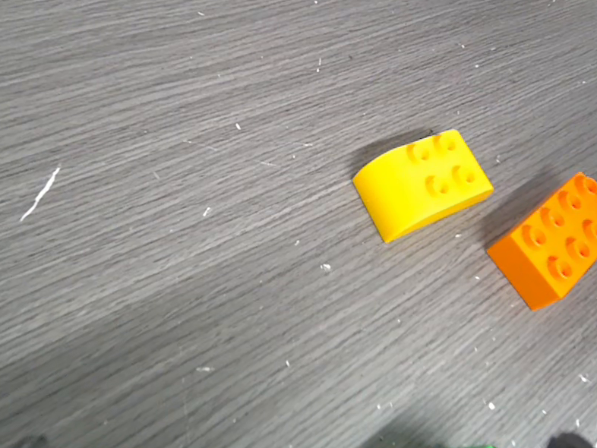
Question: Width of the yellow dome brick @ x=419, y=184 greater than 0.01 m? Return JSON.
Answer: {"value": true}

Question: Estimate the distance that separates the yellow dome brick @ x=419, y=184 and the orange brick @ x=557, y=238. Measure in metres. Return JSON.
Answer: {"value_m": 0.067}

